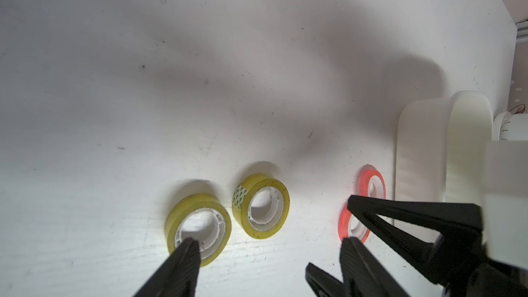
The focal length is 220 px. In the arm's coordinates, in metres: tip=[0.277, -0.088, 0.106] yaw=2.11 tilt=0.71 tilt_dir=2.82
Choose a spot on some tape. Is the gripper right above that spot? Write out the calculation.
Tape: pixel (261, 190)
Where the gripper would land: (208, 187)
Gap right in the image ≈ 0.041 m
Gap up in the image ≈ -0.006 m
Image right, in the arm's axes = (cos(yaw), sin(yaw)) = (cos(2.11), sin(2.11)) = (-0.513, 0.858)
Image up, in the arm's axes = (-sin(yaw), cos(yaw)) = (-0.858, -0.513)
Move = gap right × image right + gap up × image up = 0.041 × (-0.513, 0.858) + (-0.006) × (-0.858, -0.513) = (-0.016, 0.038) m
New position = tip + move = (0.277, -0.088) + (-0.016, 0.038) = (0.261, -0.050) m
Distance to move = √((-0.016)² + 0.038²) = 0.041 m
Lined up (within 0.02 m)? 0.041 ≥ 0.02, so no
